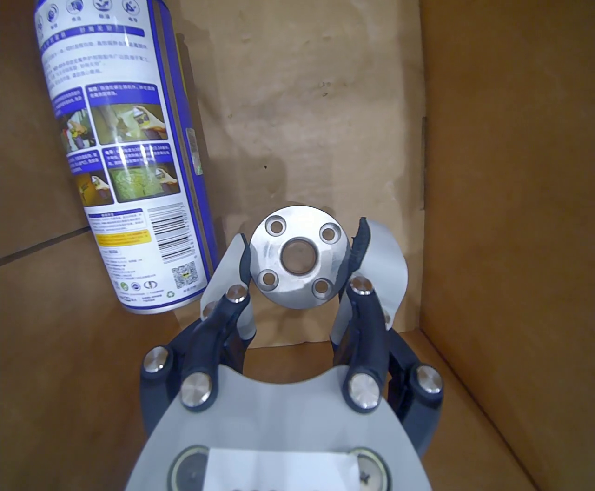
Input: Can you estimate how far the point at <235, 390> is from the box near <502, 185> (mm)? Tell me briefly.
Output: Straight-line distance, the box near <502, 185> to the point at <235, 390>: 137mm.
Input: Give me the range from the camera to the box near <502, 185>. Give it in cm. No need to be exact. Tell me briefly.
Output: The box near <502, 185> appears at a camera distance of 10cm.
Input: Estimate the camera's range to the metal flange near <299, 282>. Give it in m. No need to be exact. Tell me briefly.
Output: From the lens, the metal flange near <299, 282> is about 0.12m away.
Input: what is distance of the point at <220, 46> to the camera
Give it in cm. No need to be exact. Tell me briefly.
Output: The camera is separated from the point at <220, 46> by 13cm.
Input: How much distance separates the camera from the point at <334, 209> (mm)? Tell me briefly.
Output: Seen from the camera, the point at <334, 209> lies at a depth of 166mm.
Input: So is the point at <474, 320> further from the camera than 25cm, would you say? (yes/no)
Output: No.
